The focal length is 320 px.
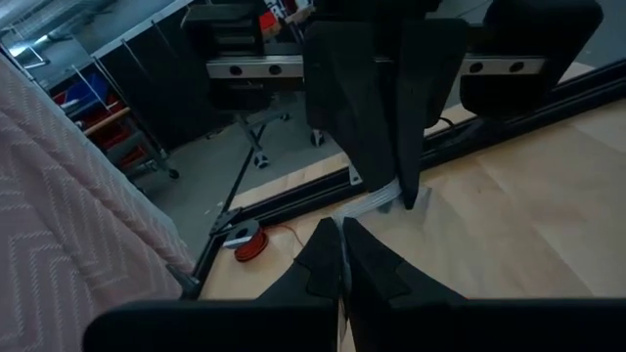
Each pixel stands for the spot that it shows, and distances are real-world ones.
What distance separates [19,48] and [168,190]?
9.365 feet

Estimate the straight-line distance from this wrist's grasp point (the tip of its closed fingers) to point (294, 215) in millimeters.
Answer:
450

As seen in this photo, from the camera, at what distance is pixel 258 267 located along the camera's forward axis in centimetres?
49.2

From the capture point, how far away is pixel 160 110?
172.63 inches

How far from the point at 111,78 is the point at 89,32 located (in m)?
0.757

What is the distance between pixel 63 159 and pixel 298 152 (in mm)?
1819

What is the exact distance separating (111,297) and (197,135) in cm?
377.5

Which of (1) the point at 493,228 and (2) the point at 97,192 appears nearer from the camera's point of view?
(1) the point at 493,228

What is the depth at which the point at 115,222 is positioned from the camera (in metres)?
1.079

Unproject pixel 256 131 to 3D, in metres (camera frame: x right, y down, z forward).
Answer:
(-0.694, -0.563, 3.778)

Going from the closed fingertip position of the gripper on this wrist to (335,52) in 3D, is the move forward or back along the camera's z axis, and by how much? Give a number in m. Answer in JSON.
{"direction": "forward", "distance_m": 0.023}

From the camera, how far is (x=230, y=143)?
393.5 cm

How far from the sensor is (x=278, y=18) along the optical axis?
2.301m

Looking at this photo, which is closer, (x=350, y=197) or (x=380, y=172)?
(x=380, y=172)

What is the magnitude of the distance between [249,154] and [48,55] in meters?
3.394

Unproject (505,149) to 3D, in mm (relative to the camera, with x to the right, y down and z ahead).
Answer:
(275, -43, 454)

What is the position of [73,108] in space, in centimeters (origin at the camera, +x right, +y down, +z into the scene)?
(-290.6, -85.2, 377.2)

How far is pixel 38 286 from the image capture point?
0.829m

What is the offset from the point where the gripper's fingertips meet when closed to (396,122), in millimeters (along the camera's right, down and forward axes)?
(21, -40, 9)

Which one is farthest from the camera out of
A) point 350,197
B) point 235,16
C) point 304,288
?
point 350,197

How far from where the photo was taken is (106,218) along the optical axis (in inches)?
41.40

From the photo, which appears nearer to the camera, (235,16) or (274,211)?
(235,16)

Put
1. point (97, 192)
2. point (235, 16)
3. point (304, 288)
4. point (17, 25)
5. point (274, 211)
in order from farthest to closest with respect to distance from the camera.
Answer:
1. point (17, 25)
2. point (97, 192)
3. point (274, 211)
4. point (235, 16)
5. point (304, 288)

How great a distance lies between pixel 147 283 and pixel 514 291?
116.9 cm

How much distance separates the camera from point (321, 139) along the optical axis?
2.633m

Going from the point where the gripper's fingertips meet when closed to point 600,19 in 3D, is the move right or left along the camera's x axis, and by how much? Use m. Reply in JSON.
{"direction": "right", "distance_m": 0.113}

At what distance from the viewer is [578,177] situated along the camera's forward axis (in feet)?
1.173
